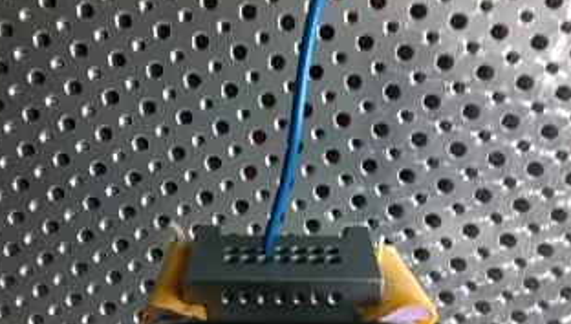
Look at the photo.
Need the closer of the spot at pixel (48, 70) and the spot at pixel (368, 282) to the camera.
spot at pixel (368, 282)
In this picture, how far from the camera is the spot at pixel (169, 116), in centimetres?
29.0
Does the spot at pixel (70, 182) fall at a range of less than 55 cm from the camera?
yes
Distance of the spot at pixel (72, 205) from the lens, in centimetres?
30.3
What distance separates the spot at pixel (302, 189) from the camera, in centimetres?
29.4
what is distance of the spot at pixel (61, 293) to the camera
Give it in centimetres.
31.5
